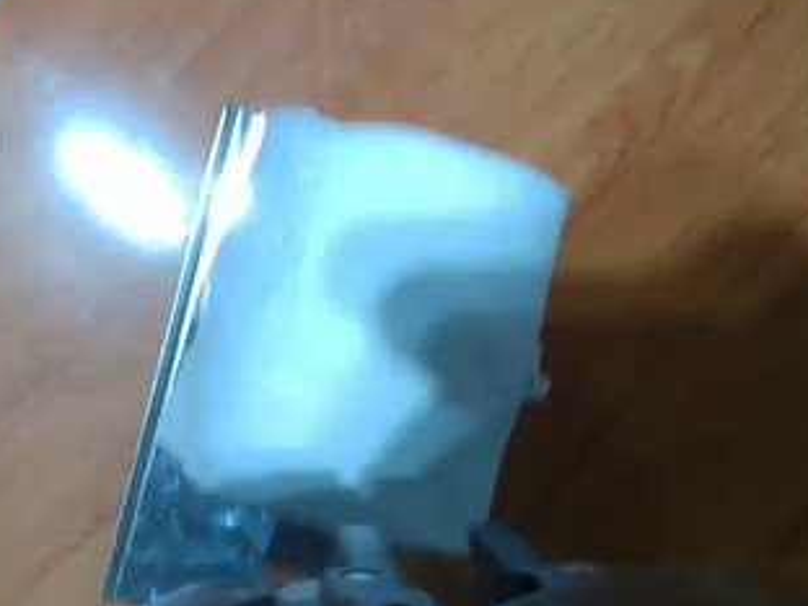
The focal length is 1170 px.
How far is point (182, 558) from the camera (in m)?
0.43
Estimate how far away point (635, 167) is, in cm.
42.4
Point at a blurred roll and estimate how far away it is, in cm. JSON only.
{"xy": [363, 335], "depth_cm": 31.2}
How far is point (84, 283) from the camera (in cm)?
42.5
